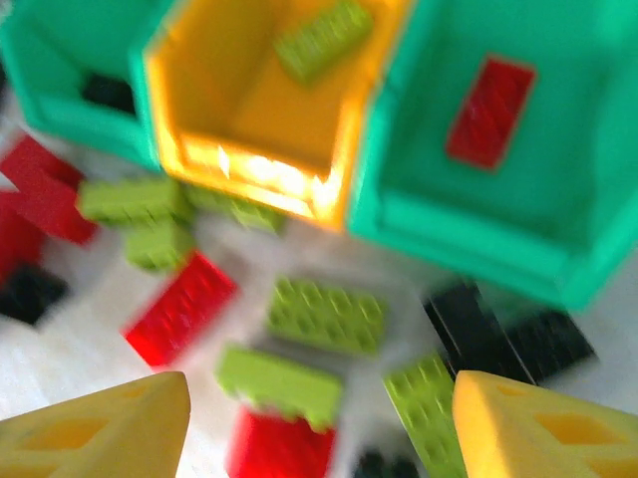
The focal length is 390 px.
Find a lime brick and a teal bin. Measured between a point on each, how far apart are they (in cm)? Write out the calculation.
Lime brick: pixel (335, 319), depth ~ 20.9 cm
Teal bin: pixel (541, 226), depth ~ 22.1 cm
Offset across the image ~ 12.8 cm
Depth offset = 22.1 - 20.9 = 1.2 cm
Total distance = sqrt(offset across the image**2 + depth offset**2) = sqrt(12.8**2 + 1.2**2) = 12.9 cm
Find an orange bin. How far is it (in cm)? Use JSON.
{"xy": [246, 131], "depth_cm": 27.3}
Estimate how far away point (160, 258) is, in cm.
23.2
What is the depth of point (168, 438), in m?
0.082
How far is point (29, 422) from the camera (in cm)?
6.7
